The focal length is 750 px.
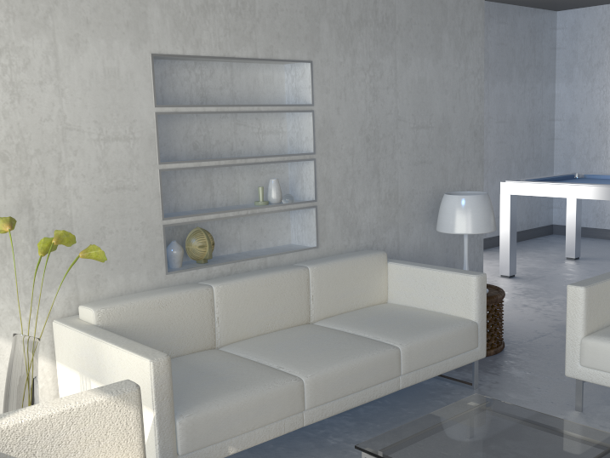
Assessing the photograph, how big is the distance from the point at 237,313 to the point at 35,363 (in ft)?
3.41

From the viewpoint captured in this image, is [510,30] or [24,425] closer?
[24,425]

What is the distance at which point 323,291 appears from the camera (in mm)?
3816

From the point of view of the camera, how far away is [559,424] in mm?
2829

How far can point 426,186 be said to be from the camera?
4.64 metres

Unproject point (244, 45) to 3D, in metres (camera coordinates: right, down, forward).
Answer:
(-0.29, -0.88, 3.67)

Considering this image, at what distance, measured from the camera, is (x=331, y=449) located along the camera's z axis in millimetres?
3139

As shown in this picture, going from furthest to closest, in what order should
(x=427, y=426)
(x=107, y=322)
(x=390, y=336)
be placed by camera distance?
(x=390, y=336) → (x=107, y=322) → (x=427, y=426)

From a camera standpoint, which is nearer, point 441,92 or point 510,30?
point 441,92

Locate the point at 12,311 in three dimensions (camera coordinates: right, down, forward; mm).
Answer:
(-1162, 328, 3051)

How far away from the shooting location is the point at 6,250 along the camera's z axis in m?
3.02

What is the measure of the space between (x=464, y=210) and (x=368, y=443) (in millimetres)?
1848

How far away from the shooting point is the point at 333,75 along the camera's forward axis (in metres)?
4.06

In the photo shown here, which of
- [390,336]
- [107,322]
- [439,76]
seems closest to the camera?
[107,322]

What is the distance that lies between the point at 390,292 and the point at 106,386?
84.2 inches

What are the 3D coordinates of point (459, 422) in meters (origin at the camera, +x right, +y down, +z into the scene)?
(0.60, 0.75, 2.89)

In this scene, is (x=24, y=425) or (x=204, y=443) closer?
(x=24, y=425)

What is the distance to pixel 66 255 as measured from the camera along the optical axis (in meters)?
3.18

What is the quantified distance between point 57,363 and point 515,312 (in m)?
3.26

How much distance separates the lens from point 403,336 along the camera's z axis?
11.3 ft

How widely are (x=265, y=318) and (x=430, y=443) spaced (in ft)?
3.73

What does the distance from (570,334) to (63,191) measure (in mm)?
2312

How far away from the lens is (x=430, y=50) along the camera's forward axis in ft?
14.9
